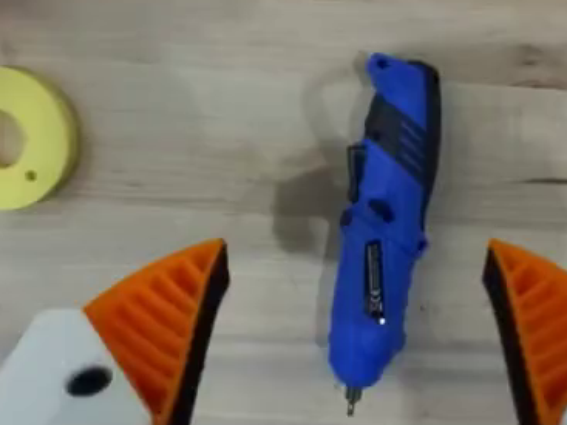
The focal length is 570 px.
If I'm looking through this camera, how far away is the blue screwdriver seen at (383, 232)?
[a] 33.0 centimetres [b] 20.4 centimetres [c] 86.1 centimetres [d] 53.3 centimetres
[a] 33.0 centimetres
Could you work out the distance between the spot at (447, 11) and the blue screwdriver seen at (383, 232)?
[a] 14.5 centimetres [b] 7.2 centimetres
[a] 14.5 centimetres
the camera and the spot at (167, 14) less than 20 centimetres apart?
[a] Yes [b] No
[b] No
